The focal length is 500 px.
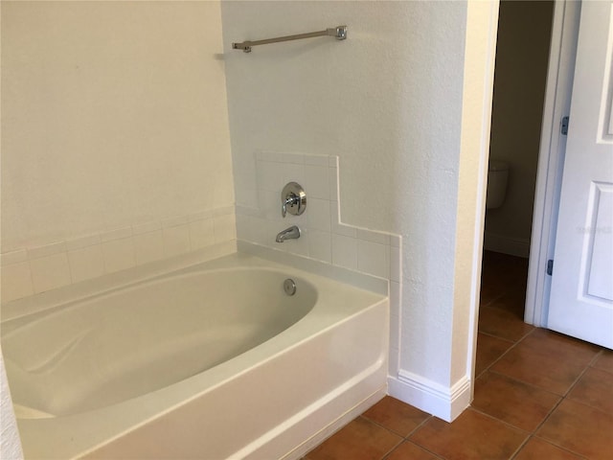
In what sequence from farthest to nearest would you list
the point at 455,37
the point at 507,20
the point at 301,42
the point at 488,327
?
the point at 507,20 > the point at 488,327 > the point at 301,42 > the point at 455,37

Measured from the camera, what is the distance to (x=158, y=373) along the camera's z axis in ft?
6.82

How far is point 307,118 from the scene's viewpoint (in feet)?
6.81

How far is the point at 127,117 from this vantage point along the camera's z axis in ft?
6.72

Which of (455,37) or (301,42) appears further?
(301,42)

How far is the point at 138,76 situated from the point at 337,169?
2.94 feet

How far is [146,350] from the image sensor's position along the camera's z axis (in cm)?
213

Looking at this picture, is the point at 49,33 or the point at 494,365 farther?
the point at 494,365

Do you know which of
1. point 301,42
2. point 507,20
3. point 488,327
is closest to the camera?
point 301,42

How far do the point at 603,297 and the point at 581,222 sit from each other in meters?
0.35

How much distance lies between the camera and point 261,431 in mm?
1576

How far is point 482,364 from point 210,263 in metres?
1.33

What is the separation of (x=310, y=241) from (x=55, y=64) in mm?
1189

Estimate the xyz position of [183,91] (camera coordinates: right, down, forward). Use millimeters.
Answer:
(-543, -611, 2223)

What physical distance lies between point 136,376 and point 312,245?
901 millimetres

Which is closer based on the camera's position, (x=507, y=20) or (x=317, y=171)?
(x=317, y=171)

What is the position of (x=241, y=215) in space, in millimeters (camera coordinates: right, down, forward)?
(-322, -74, 2506)

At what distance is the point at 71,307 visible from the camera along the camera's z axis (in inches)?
75.4

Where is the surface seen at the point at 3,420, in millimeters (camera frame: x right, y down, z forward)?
(-320, 201, 532)

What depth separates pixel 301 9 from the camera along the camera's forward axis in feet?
6.55

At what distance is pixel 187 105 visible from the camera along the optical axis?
2.25m

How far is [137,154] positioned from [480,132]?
53.4 inches

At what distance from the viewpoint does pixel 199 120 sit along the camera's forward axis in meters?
2.31
